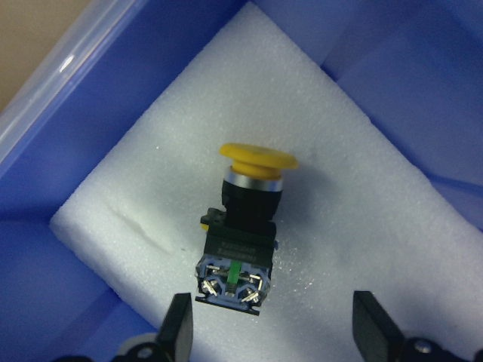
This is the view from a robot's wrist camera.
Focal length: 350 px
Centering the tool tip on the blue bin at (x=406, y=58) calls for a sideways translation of 37 millimeters to the right.
